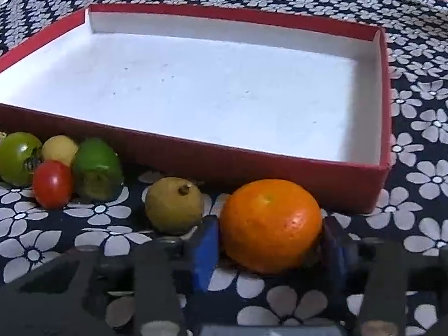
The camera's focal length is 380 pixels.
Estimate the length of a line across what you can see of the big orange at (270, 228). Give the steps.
True span ≈ 3.7 cm
Edges: (270, 179), (270, 274)
Span in pixels = 274 - 179 = 95 px
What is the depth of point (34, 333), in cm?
4.8
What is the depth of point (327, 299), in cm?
14.0
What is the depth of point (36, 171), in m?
0.180
